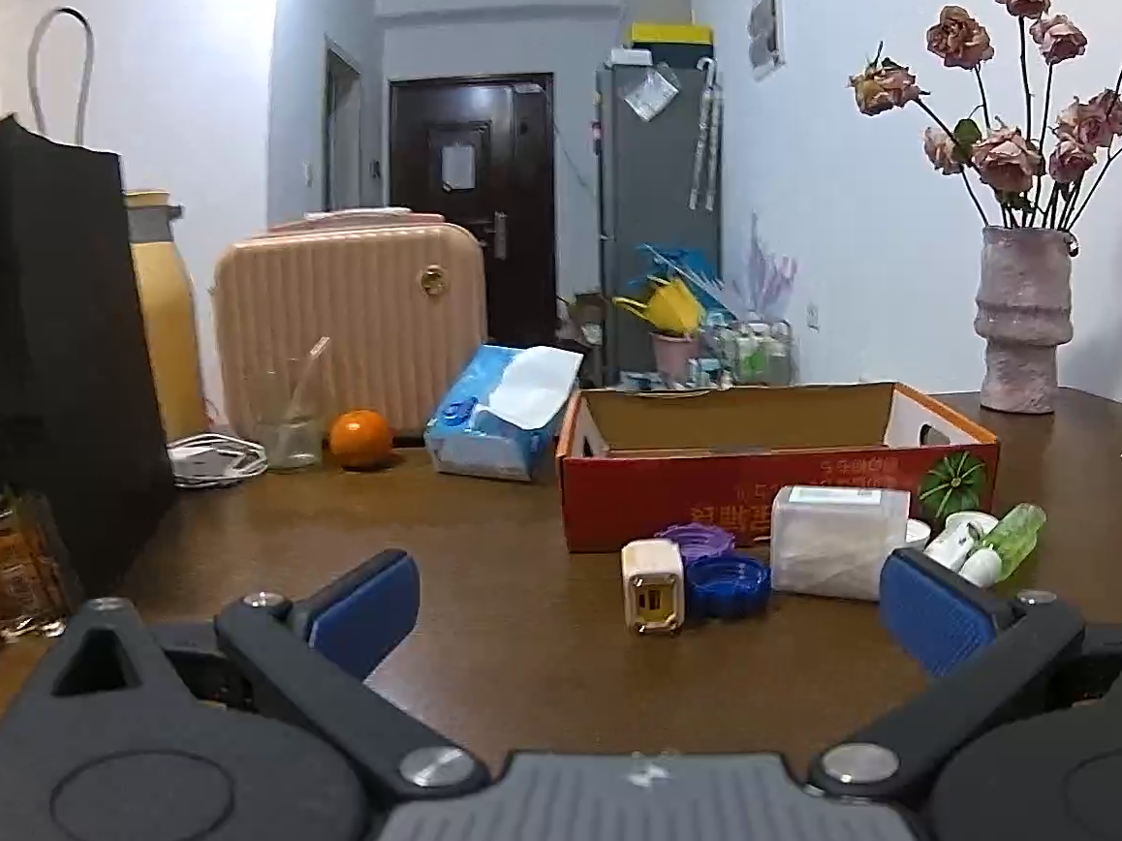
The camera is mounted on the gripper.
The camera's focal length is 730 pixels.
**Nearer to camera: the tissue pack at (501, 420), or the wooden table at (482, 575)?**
the wooden table

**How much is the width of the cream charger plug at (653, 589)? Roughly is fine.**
about 3 centimeters

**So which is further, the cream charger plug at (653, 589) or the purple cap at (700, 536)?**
the purple cap

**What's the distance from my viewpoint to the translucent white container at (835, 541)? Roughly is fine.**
about 41 centimeters

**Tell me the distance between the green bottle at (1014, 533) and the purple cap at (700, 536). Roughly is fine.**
about 22 centimeters

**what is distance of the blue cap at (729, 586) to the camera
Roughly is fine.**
about 41 centimeters

